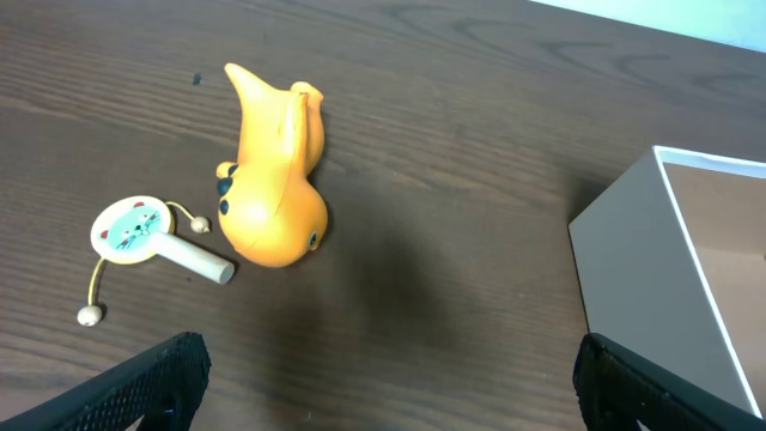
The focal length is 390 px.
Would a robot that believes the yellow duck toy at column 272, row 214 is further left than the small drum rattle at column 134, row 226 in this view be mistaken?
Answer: Yes
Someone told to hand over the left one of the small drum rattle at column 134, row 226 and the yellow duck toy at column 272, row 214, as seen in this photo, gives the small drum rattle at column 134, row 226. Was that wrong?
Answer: No
